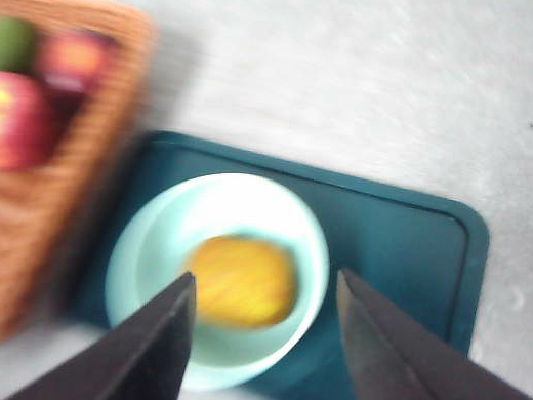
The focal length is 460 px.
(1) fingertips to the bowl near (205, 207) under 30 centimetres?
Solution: yes
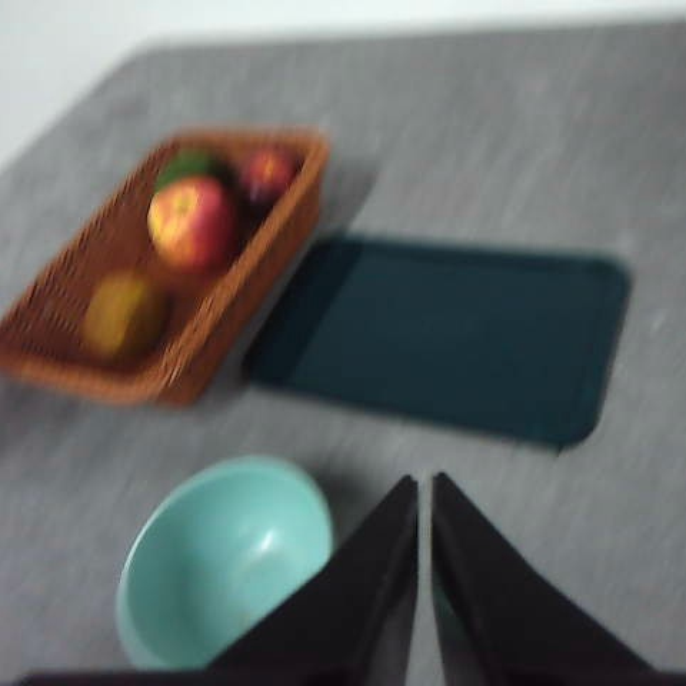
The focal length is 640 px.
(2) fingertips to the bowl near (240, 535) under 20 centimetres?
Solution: no
